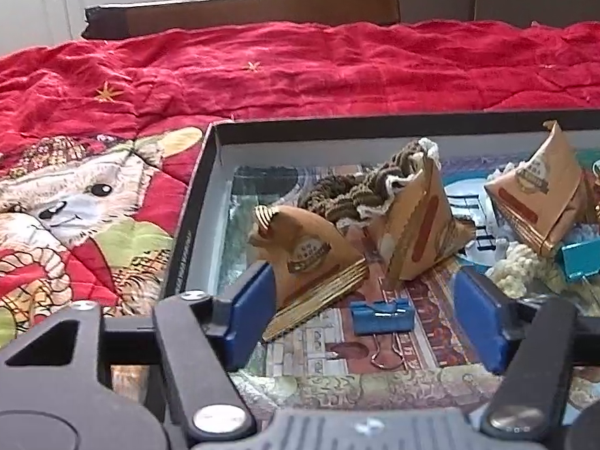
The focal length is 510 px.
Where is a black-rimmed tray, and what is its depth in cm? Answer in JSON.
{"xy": [186, 222], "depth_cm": 21.7}
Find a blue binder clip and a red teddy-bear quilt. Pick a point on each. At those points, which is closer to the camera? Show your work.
Blue binder clip: pixel (380, 318), depth ≈ 21.0 cm
Red teddy-bear quilt: pixel (57, 154), depth ≈ 32.3 cm
Depths: 21.0 < 32.3
Closer: blue binder clip
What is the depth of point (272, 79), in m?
0.420
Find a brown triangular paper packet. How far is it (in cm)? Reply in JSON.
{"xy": [308, 255], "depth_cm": 20.4}
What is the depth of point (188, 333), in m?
0.085
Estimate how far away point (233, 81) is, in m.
0.418
